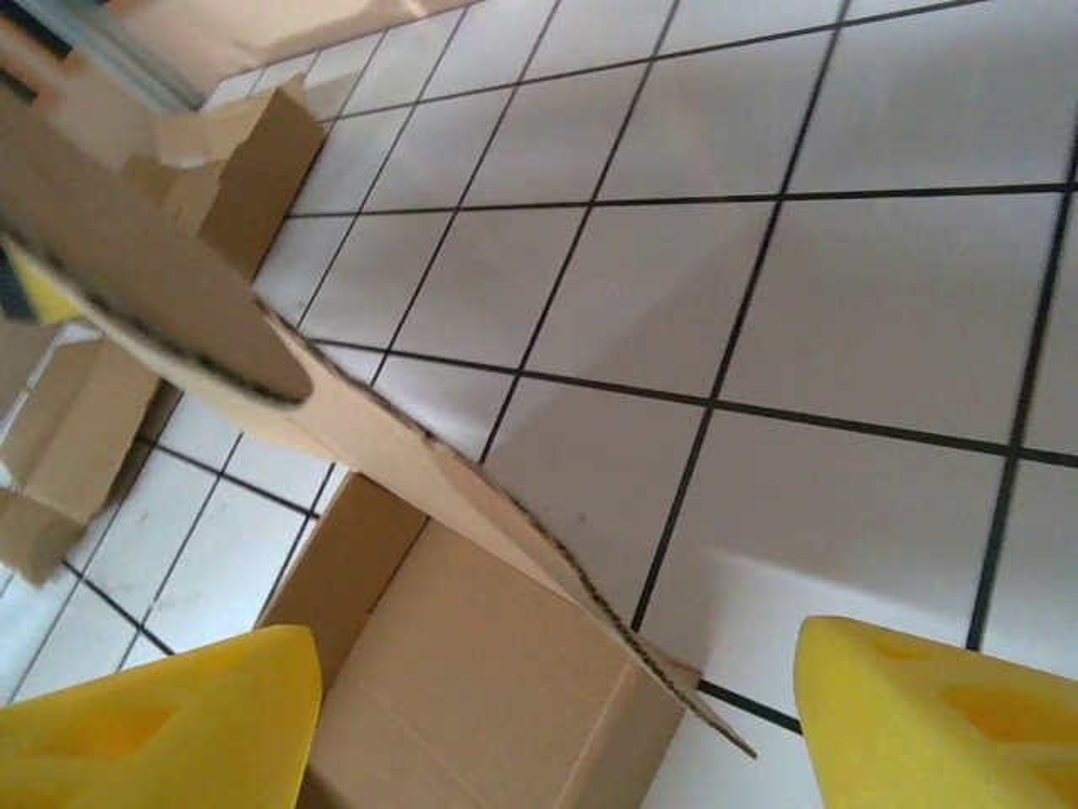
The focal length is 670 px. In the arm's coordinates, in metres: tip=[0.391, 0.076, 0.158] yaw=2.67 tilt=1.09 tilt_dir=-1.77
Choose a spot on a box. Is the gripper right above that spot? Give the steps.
Box: at (455, 675)
Where the gripper would land: (779, 745)
Offset right in the image ≈ -0.123 m
Offset up in the image ≈ 0.034 m
Image right, in the arm's axes = (cos(yaw), sin(yaw)) = (cos(2.67), sin(2.67)) = (-0.891, 0.454)
Image up, in the arm's axes = (-sin(yaw), cos(yaw)) = (-0.454, -0.891)
Move = offset right × image right + offset up × image up = -0.123 × (-0.891, 0.454) + 0.034 × (-0.454, -0.891) = (0.094, -0.086) m
Target = tip + move = (0.391, 0.076) + (0.094, -0.086) = (0.485, -0.010) m
Distance to move = √(0.094² + (-0.086)²) = 0.127 m
Lined up (within 0.02 m)? 0.127 ≥ 0.02, so no
